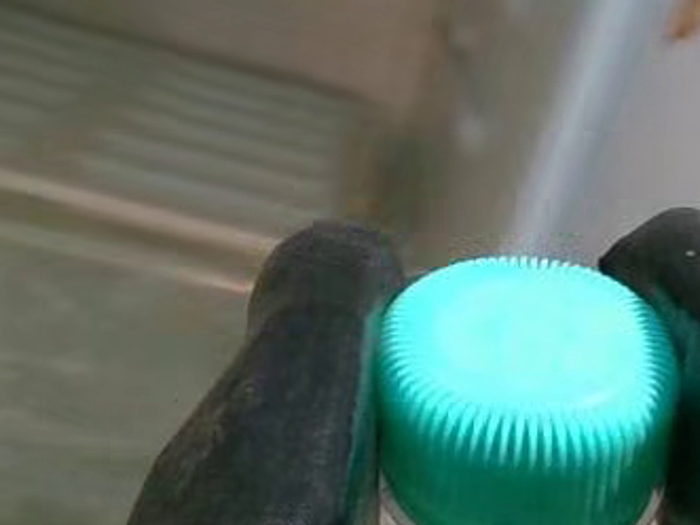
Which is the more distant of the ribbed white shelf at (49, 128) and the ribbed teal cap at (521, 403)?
ribbed white shelf

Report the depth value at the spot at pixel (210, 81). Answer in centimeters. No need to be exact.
53

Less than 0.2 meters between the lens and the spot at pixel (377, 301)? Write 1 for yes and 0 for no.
1

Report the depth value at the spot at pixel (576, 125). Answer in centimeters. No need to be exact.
27

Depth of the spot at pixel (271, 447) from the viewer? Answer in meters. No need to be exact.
0.06

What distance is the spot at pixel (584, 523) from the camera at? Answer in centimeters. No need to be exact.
7

